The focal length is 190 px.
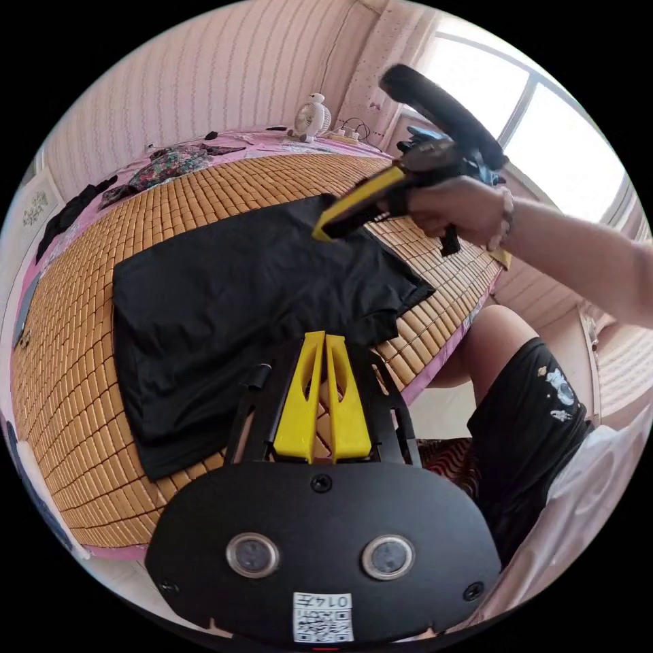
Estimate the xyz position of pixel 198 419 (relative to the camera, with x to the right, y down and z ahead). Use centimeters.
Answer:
(-12.6, 8.4, 14.8)

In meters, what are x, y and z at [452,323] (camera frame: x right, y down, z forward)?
(0.207, -0.015, 0.285)

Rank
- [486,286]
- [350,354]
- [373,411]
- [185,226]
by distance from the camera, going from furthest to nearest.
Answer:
1. [486,286]
2. [185,226]
3. [350,354]
4. [373,411]

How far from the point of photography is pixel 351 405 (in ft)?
0.251

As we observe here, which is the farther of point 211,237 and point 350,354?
point 211,237

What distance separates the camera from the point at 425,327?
263 millimetres

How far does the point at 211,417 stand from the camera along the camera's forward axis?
15.3 cm

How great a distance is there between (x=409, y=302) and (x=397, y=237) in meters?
0.180

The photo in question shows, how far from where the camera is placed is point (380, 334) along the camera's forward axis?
0.747 ft

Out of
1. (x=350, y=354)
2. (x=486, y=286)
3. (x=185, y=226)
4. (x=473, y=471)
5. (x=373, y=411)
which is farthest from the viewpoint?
(x=486, y=286)

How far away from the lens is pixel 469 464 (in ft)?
0.726

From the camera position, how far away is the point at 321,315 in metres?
0.227

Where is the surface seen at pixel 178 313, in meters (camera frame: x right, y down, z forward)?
(-0.182, -0.022, 0.187)

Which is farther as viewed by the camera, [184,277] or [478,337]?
[478,337]

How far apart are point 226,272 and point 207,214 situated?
19.9 centimetres

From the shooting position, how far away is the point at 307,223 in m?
0.312

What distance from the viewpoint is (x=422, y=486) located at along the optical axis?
0.042 metres

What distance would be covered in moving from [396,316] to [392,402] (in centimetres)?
19.8

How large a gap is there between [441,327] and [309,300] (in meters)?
0.207

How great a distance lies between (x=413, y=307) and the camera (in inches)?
10.74

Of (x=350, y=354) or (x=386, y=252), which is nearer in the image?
(x=350, y=354)

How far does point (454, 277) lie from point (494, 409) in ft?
0.867

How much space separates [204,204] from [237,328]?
1.119 feet
